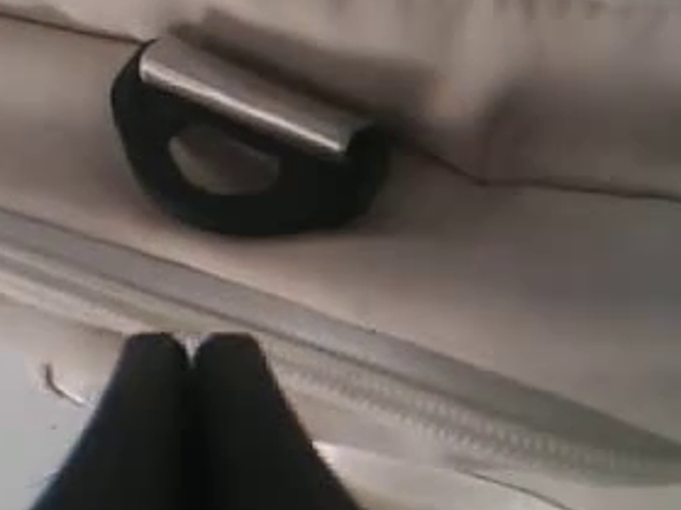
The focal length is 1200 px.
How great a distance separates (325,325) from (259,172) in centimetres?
2.6

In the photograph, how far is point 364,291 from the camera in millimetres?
171

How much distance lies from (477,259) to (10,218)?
0.076 metres

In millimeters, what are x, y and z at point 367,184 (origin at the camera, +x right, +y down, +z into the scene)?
(4, -10, 174)

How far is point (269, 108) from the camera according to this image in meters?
0.175

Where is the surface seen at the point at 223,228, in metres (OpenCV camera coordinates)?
(-0.017, -0.004, 0.176)

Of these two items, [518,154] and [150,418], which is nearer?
[150,418]

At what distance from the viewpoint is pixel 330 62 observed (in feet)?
0.585

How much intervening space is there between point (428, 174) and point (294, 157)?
0.067 ft

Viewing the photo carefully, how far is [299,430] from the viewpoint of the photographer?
9.7 centimetres

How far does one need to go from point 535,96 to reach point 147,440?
97 millimetres

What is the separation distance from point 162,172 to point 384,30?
3.9cm

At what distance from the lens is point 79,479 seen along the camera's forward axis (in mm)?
89

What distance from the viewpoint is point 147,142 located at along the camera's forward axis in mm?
180

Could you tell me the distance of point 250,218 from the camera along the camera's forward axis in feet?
0.575

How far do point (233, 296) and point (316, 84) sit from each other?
1.35 inches

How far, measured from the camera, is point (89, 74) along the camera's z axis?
0.627 ft

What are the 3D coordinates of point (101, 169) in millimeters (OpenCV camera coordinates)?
(-38, -13, 187)

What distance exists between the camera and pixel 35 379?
397 millimetres
